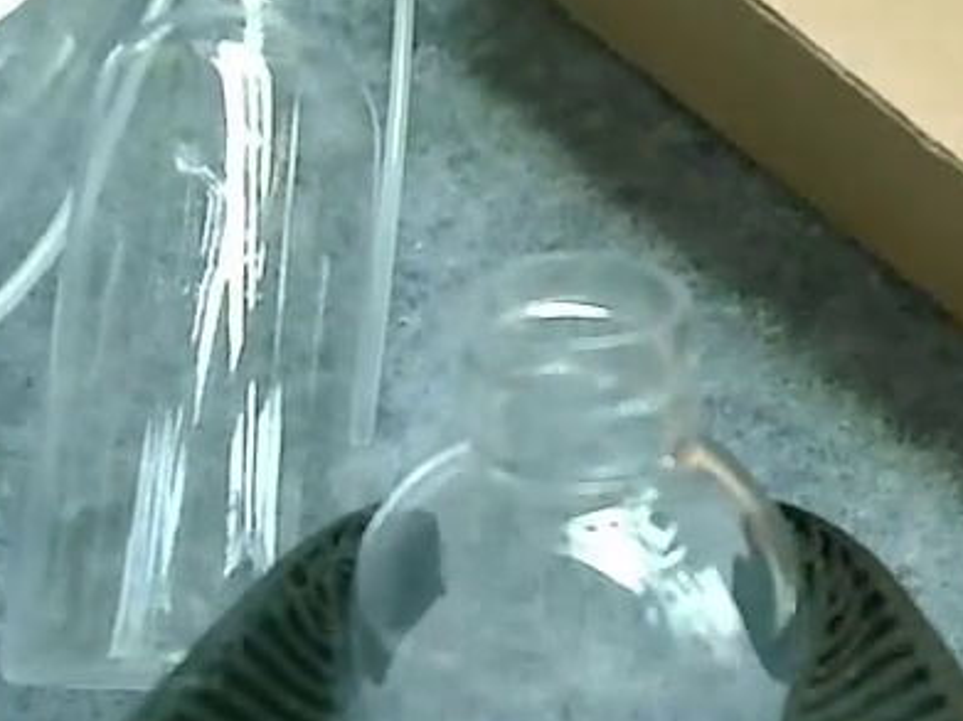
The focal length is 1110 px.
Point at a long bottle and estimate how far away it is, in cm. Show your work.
Pixel: (222, 198)
Edge pixels: (78, 188), (367, 237)
Size in the image = √((367 − 78)² + (237 − 188)²) = 293 px
Actual size ≈ 4.7 cm
Depth = focal length × actual size / size in the image = 1110 × 4.7 / 293 = 17.8 cm
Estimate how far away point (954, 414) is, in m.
0.185
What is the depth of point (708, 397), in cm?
18.1
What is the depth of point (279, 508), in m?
0.169
